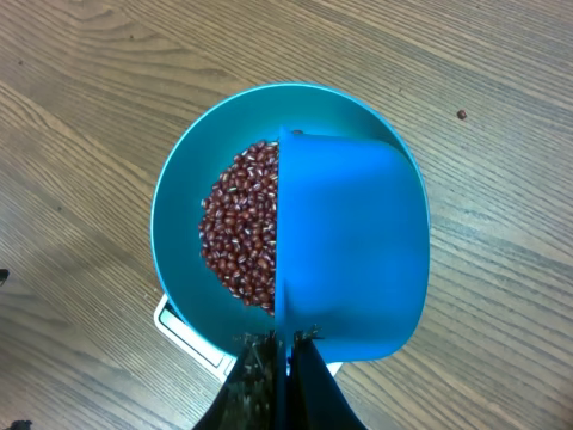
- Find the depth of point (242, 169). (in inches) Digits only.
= 11.0
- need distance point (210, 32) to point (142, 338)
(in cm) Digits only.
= 28.8
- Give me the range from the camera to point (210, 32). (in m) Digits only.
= 0.358
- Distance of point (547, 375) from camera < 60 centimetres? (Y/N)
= Y
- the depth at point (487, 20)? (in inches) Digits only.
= 11.8
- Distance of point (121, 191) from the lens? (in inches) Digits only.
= 14.5
